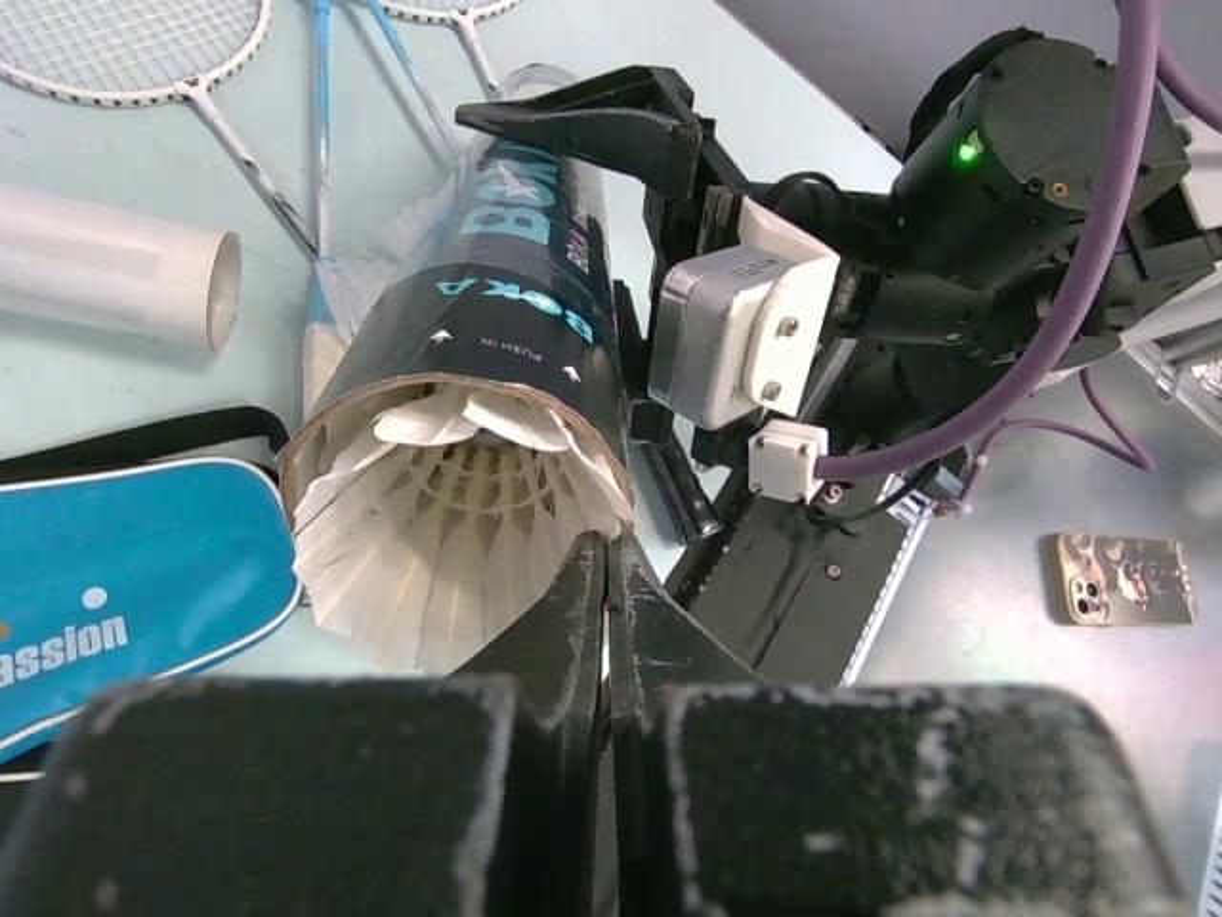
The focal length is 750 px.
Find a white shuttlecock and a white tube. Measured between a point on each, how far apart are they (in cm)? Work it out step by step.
White shuttlecock: at (401, 554), depth ≈ 15.7 cm
White tube: at (79, 262), depth ≈ 36.8 cm
Difference across the image ≈ 25.3 cm
Depth difference = 36.8 - 15.7 = 21.1 cm
Distance = √(difference across the image² + depth difference²) = √(25.3² + 21.1²) = 32.9 cm
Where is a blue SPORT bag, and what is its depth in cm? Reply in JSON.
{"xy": [146, 572], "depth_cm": 36.9}
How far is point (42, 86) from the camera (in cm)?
43.1
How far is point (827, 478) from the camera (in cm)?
20.9
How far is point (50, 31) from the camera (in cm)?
44.7
